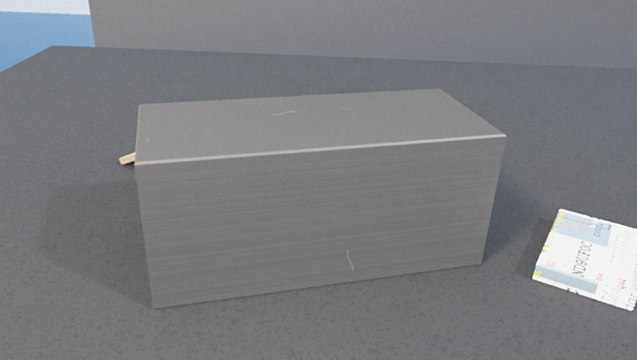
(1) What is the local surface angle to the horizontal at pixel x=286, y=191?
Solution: 90°
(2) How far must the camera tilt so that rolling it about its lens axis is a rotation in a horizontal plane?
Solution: 63°
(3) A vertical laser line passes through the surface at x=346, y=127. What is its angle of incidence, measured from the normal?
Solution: 0°
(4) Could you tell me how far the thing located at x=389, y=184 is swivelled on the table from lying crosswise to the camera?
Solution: 15°
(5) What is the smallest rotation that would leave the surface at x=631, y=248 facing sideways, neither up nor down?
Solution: 90°
